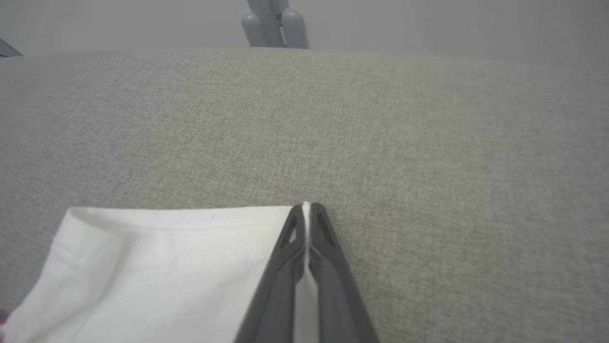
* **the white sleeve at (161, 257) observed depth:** 0.097m.
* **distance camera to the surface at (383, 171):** 0.096m.
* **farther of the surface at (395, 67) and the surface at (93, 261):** The surface at (395, 67).
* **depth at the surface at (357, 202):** 0.091m.
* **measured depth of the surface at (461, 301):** 0.071m.
